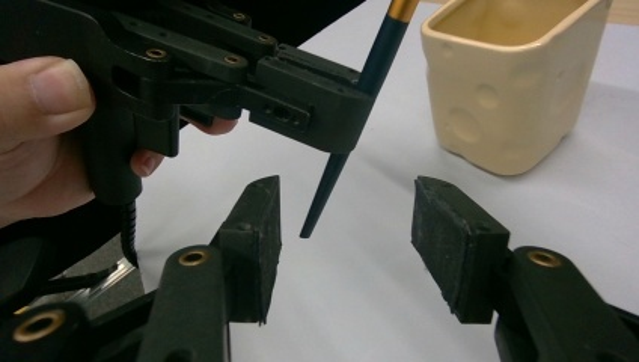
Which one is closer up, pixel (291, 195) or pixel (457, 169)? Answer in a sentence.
From the camera's viewpoint, the closer of pixel (291, 195) and pixel (457, 169) is pixel (457, 169).
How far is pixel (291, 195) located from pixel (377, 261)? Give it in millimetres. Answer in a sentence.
Pixel (377, 261) lies at a distance from pixel (291, 195) of about 112 mm.
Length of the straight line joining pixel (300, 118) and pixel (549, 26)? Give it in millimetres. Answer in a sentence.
Pixel (300, 118) and pixel (549, 26) sit about 213 mm from each other.
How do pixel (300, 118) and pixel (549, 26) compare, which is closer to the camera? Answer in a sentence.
Comparing pixel (300, 118) with pixel (549, 26), the nearer to the camera is pixel (300, 118).
